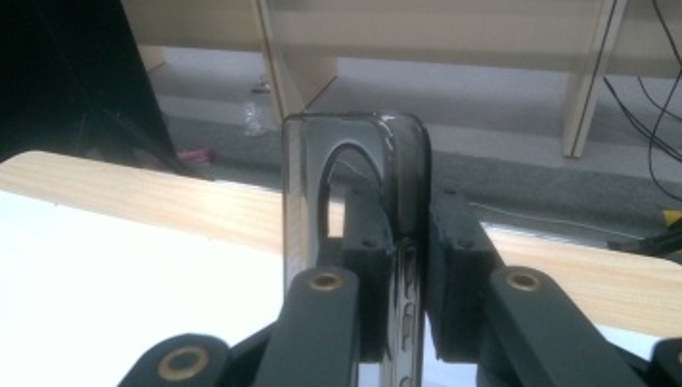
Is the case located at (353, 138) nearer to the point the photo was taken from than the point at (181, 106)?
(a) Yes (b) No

a

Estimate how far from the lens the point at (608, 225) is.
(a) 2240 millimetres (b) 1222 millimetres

b

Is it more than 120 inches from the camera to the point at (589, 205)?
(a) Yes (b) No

b

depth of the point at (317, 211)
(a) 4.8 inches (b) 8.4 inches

a

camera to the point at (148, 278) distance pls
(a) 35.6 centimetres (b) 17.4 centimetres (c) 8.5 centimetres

a

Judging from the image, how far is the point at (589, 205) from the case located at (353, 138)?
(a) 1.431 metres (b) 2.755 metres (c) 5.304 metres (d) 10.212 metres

a

